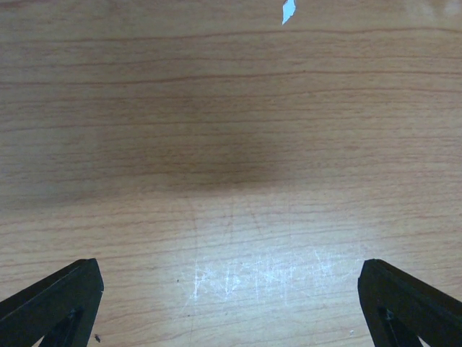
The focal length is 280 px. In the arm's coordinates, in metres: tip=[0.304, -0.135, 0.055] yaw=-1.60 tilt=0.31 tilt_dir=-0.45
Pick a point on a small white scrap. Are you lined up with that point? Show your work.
Small white scrap: at (287, 10)
Spot straight below the gripper: (218, 231)
Gap right in the image ≈ 0.031 m
Gap up in the image ≈ 0.102 m
Image right, in the arm's axes = (cos(yaw), sin(yaw)) = (cos(-1.60), sin(-1.60)) = (-0.029, -1.000)
Image up, in the arm's axes = (-sin(yaw), cos(yaw)) = (1.000, -0.029)
Move = gap right · image right + gap up · image up = 0.031 · (-0.029, -1.000) + 0.102 · (1.000, -0.029) = (0.101, -0.034) m
Target = tip + move = (0.304, -0.135) + (0.101, -0.034) = (0.405, -0.169) m
Length of the move = √(0.101² + (-0.034)²) = 0.107 m
Lined up (within 0.02 m)? 0.107 ≥ 0.02, so no
